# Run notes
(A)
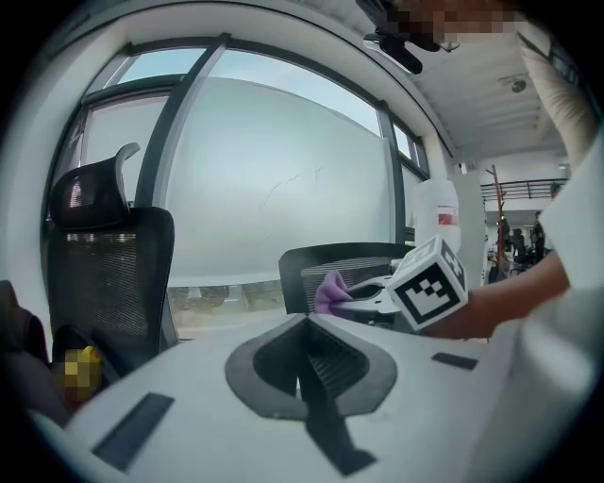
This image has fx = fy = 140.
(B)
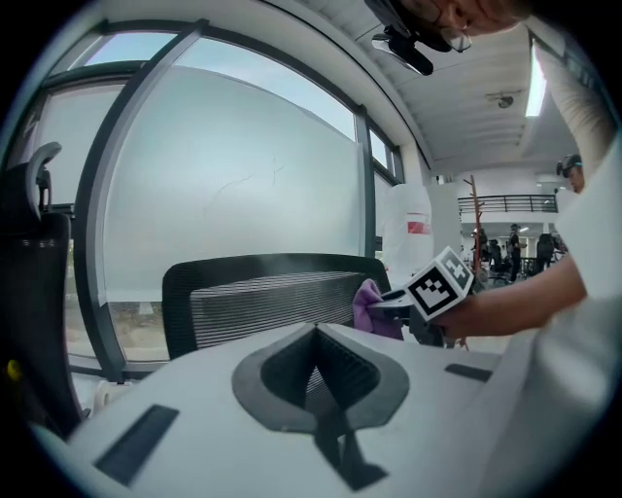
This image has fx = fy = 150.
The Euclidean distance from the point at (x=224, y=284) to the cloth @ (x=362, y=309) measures 0.269 metres.
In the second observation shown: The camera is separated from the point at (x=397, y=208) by 0.657 metres.
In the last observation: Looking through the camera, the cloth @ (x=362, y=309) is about 0.289 metres away.
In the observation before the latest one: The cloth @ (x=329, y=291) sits 0.226 metres from the camera.
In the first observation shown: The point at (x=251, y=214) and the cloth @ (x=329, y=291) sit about 0.608 metres from each other.
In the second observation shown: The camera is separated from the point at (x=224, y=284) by 0.207 metres.
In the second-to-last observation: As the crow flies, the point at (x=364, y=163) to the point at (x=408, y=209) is 0.730 metres.
